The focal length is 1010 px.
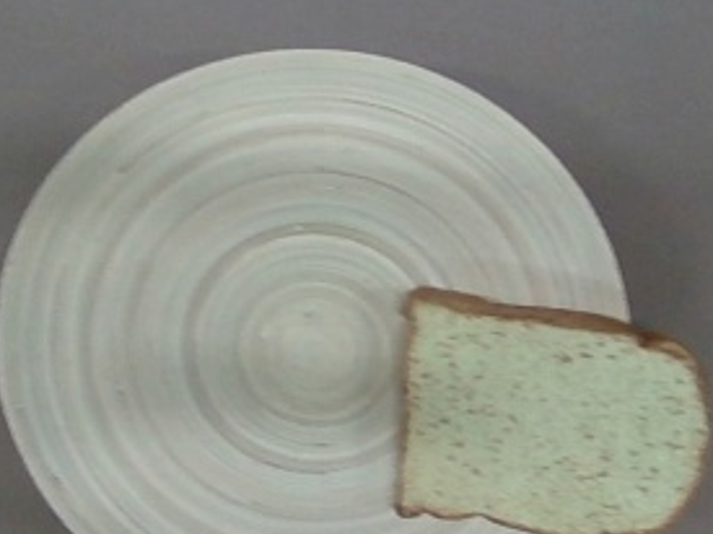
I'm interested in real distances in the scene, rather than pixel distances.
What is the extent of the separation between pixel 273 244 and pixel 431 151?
0.287 ft

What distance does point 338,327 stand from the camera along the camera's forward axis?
49.4cm

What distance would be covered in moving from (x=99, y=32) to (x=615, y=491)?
0.317m

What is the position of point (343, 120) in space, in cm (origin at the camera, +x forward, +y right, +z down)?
(44.8, -0.6, -6.4)

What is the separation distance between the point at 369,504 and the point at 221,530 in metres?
0.078

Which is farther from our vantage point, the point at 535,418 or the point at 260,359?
the point at 260,359

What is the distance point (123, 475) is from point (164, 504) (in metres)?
0.026

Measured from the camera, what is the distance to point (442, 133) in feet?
1.467

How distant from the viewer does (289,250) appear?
48.0 centimetres

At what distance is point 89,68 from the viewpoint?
468 mm

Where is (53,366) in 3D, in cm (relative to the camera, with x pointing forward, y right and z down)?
(47.7, -14.6, 4.8)

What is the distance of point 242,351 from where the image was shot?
19.54 inches

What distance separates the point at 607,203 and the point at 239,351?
19.3 centimetres

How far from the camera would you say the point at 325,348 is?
497 mm

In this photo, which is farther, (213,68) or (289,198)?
(289,198)

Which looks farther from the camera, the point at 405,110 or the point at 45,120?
the point at 45,120

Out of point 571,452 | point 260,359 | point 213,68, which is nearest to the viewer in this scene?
point 213,68

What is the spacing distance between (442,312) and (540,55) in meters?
0.126

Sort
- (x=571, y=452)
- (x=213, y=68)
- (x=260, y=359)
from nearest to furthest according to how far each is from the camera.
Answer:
(x=213, y=68) < (x=571, y=452) < (x=260, y=359)

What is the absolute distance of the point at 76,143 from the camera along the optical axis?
439mm

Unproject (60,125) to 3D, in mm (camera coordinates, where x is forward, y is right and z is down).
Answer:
(476, -140, -66)

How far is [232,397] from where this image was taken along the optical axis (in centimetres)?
50.2

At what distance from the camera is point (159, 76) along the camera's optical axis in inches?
18.50
